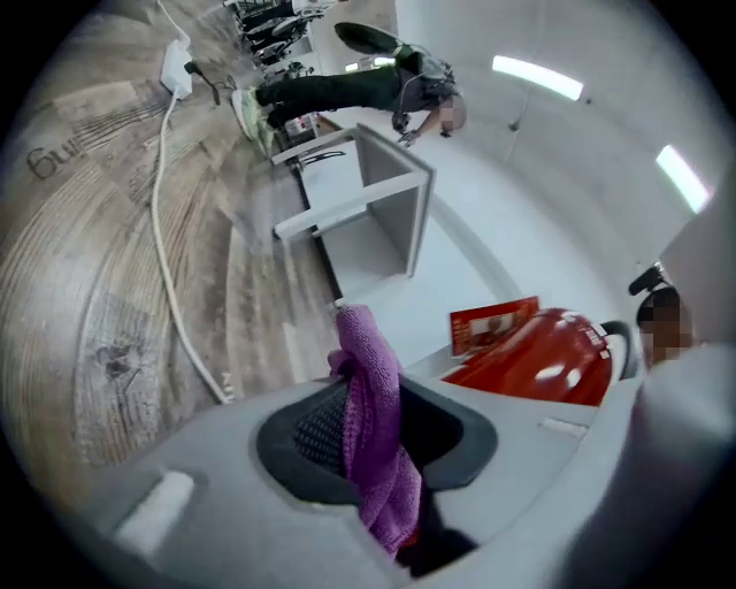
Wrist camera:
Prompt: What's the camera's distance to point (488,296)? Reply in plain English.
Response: I'd say 1.429 m.

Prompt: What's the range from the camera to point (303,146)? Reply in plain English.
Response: Estimated at 1.036 m.

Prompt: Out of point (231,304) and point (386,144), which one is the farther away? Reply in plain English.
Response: Point (386,144).

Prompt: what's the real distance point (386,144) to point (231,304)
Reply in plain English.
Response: About 1.168 m.

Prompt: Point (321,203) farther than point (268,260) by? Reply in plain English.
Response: By about 1.625 m.

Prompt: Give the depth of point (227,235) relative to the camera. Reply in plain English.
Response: 0.309 m from the camera.

